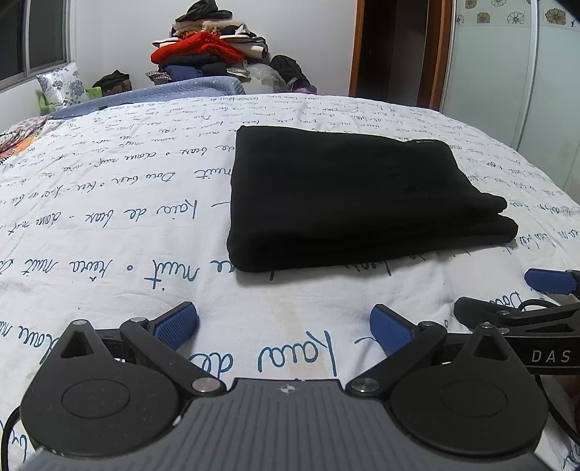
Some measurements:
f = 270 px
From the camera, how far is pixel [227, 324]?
Close to 13.7 cm.
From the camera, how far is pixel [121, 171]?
Close to 27.4 cm.
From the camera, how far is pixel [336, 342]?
Close to 13.2 cm.
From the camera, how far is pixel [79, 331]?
Close to 7.2 cm.
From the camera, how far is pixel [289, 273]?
Close to 16.8 cm.
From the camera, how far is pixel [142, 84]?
Close to 213.9 cm.
